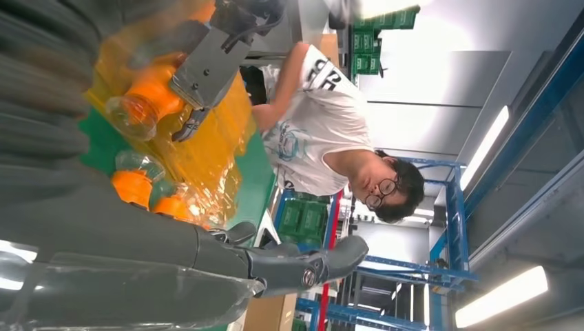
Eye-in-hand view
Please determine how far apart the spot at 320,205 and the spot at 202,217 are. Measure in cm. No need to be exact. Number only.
232
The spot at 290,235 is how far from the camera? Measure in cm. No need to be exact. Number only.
279
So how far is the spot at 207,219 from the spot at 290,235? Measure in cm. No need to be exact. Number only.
223
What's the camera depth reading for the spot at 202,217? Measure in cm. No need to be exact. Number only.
61
